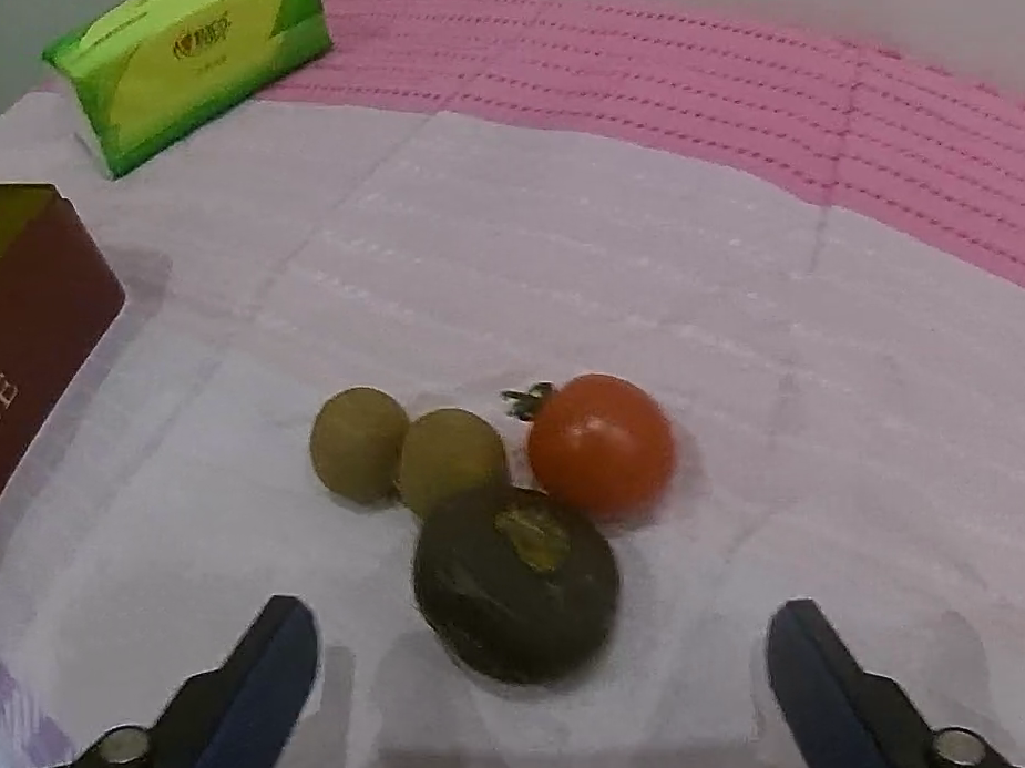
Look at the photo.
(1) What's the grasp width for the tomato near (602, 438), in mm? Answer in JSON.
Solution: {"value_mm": 30}
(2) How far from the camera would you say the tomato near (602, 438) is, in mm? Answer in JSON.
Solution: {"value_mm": 137}
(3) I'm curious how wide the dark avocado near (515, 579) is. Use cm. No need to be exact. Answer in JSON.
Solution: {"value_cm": 4}
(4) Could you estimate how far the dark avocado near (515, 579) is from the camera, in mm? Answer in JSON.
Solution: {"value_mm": 117}
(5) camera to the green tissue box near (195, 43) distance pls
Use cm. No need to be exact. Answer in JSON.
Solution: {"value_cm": 25}
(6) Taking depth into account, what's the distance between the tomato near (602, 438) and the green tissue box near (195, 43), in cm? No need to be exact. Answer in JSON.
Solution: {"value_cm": 28}
